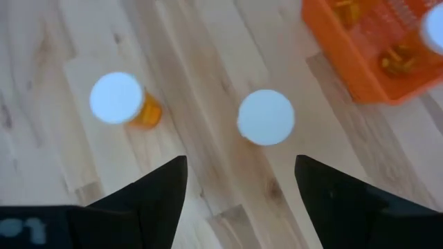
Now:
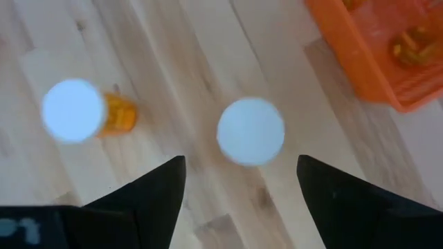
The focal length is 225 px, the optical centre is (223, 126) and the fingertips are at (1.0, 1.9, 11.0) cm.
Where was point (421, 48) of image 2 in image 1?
[405, 60]
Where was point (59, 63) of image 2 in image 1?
[96, 69]
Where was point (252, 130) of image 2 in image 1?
[267, 114]
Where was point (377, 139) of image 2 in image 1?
[374, 137]
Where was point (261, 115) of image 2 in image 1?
[275, 102]
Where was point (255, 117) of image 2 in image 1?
[269, 104]
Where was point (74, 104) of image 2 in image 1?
[118, 92]
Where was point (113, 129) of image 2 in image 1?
[140, 123]
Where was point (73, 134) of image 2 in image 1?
[115, 117]
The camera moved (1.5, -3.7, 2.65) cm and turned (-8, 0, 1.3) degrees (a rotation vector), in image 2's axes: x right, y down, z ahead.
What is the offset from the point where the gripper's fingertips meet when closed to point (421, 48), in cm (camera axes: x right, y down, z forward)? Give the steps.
Match in image 1: (405, 60)
Lens distortion: small
Corrected for the turn = (405, 60) rotated by (8, 0, -1.3) degrees = (413, 20)
Disparity in y = 20 - 48 = -28 px
Pixels from centre = 20 - 126 = -106 px
Depth = (focal length * move down - pixels from centre * move ahead) / disparity = (225 * (-3.7) - (-106) * 2.65) / (-28) = (-832.5 - (-280.9)) / (-28) = -551.6 / (-28) = 19.7 cm
Right of the camera: about 17.6 cm
Down from the camera: about -7.0 cm
From the fingertips = (right, down, depth) - fingertips = (17.6, -7.0, 19.7) - (1.0, 1.9, 11.0) = (16.6, -8.9, 8.7) cm
Between the fingers? no
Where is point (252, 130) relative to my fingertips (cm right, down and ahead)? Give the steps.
Match in image 1: (267, 114)
Lens distortion: small
Corrected for the turn = (267, 114) rotated by (8, 0, -1.3) degrees = (267, 81)
Disparity in y = 81 - 130 = -49 px
Pixels from centre = 81 - 126 = -45 px
Depth = (focal length * move down - pixels from centre * move ahead) / disparity = (225 * (-3.7) - (-45) * 2.65) / (-49) = (-832.5 - (-119.25)) / (-49) = -713.25 / (-49) = 14.6 cm
Right of the camera = (x - centre x) * depth / focal length = (252 - 223) * 14.6 / 225 = 1.9 cm
Down from the camera = (y - centre y) * depth / focal length = (130 - 126) * 14.6 / 225 = 0.3 cm
From the fingertips = (right, down, depth) - fingertips = (1.9, 0.3, 14.6) - (1.0, 1.9, 11.0) = (0.9, -1.6, 3.6) cm
Between the fingers? no
